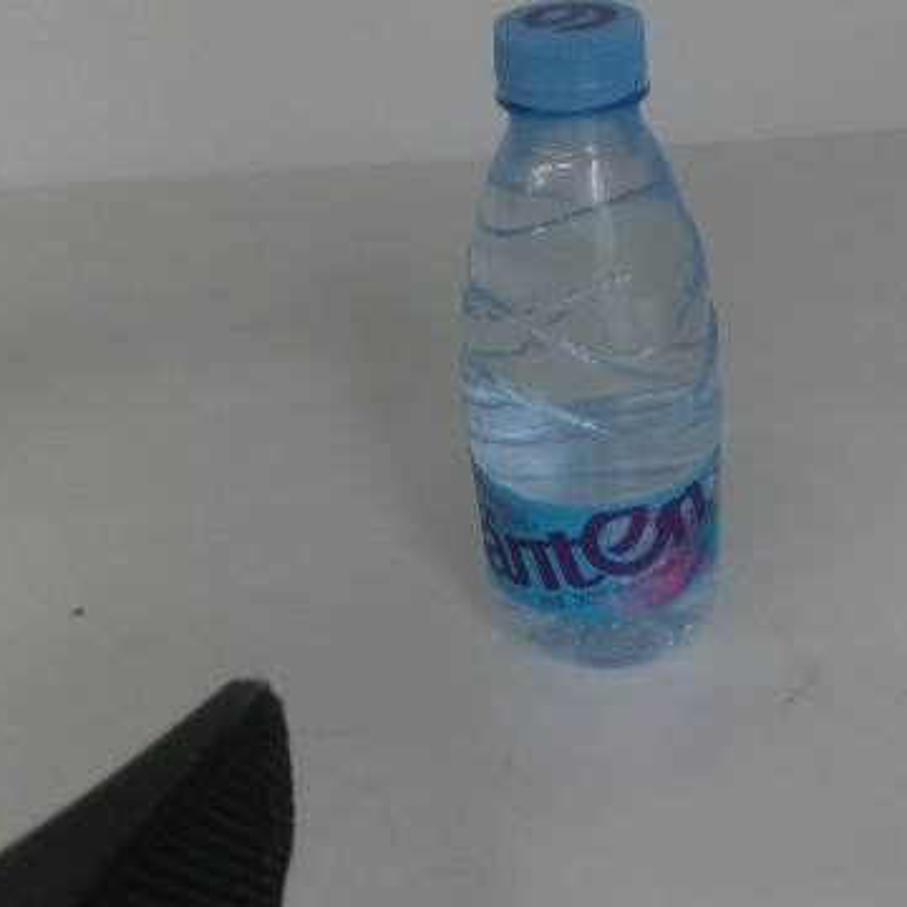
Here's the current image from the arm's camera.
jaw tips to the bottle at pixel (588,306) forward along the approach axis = 14.8 cm.
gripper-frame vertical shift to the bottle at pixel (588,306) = 1.4 cm up.
